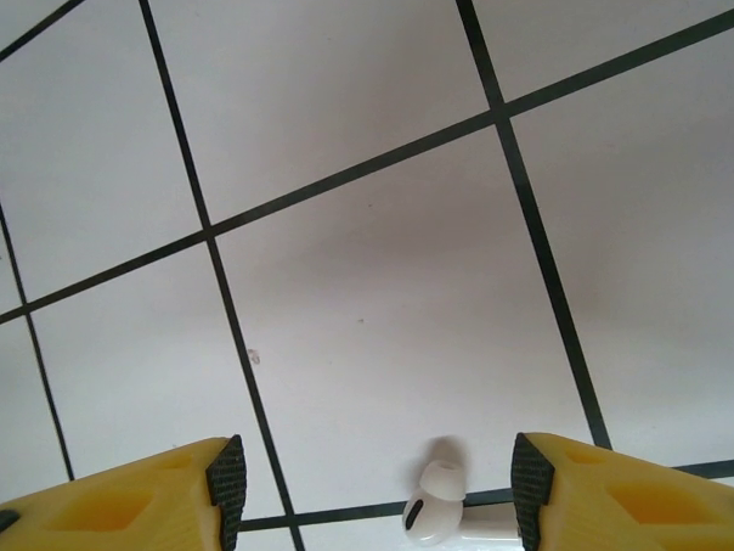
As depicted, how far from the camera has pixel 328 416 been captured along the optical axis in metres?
0.151

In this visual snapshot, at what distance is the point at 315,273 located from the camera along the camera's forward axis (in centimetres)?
14.9

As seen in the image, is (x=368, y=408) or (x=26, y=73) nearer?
(x=368, y=408)

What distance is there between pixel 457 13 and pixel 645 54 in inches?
1.89

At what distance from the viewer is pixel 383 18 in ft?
0.448

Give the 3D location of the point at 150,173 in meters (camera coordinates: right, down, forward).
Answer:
(-0.077, -0.036, 0.171)

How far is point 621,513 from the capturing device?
61mm

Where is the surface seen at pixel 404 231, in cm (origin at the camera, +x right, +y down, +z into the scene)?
(1.1, -1.3, 13.8)

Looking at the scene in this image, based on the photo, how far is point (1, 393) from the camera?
208 millimetres

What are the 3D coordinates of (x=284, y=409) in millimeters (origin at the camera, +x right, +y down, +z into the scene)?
(-27, 44, 156)

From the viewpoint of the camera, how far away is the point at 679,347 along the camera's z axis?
0.377 ft

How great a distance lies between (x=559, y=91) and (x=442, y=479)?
110 mm

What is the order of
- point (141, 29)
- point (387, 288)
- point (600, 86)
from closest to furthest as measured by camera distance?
1. point (600, 86)
2. point (387, 288)
3. point (141, 29)

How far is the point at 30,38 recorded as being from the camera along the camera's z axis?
18.8cm

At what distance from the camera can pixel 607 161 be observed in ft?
0.389

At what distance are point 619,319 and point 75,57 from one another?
0.205m

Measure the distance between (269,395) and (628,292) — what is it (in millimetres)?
111

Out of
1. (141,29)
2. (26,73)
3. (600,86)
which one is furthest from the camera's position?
(26,73)

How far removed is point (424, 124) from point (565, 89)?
37mm

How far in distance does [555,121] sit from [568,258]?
0.035m

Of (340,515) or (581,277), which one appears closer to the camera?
(581,277)

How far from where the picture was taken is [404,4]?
13.4 cm

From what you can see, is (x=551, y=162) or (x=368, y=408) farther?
(x=368, y=408)
